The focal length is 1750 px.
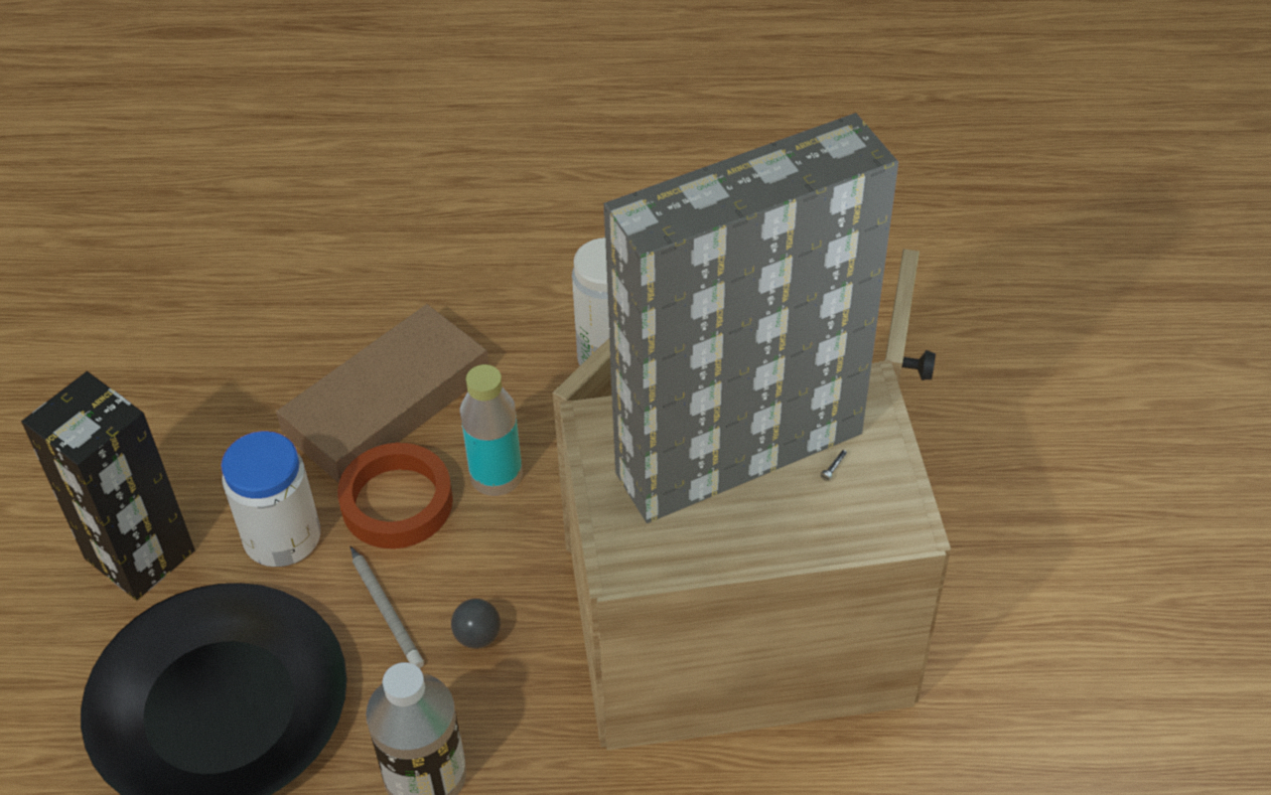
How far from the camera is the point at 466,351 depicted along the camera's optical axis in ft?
5.474

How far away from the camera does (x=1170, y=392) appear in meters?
1.669

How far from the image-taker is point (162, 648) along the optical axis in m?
1.497

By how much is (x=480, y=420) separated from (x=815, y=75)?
0.676m

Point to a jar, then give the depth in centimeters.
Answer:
[270,499], 148.3 centimeters

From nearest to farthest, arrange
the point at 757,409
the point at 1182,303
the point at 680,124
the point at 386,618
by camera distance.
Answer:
1. the point at 757,409
2. the point at 386,618
3. the point at 1182,303
4. the point at 680,124

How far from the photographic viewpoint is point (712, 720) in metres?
1.427

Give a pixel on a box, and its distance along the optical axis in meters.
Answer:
(110, 483), 1.429 meters

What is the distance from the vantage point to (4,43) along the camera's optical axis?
6.657ft

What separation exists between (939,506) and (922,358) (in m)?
0.144

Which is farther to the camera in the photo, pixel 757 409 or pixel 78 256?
pixel 78 256

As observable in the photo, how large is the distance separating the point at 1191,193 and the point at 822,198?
2.798ft

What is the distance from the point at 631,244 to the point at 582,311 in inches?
20.73

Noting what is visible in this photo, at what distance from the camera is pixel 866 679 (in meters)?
1.411

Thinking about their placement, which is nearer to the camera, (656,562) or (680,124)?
(656,562)

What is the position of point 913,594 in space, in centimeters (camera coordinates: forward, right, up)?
(132.2, 21.0, -14.9)

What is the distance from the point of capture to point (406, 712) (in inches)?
51.87

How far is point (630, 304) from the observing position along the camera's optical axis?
3.753 feet

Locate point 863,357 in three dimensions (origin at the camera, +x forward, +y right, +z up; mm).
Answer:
(1281, 167, 29)
